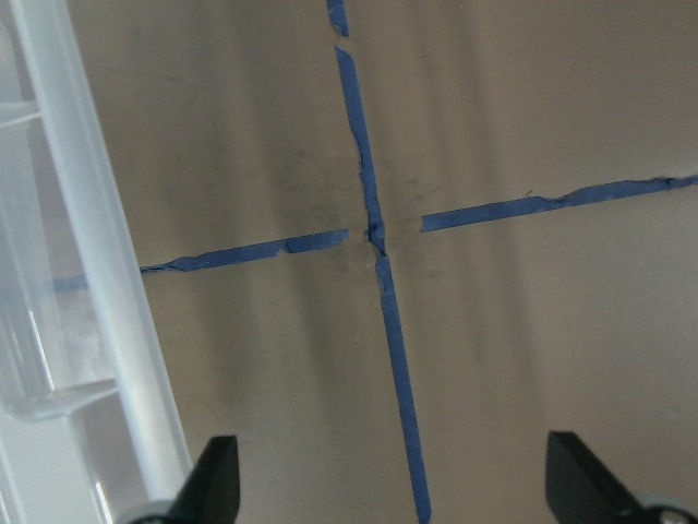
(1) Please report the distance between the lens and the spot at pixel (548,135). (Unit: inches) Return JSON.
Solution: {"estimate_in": 11.9}
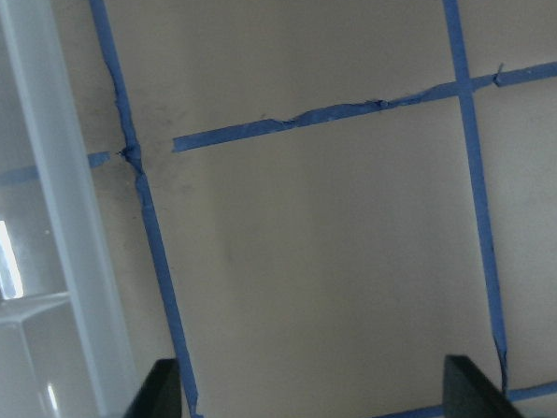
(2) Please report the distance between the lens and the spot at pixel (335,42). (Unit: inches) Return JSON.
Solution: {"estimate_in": 11.7}
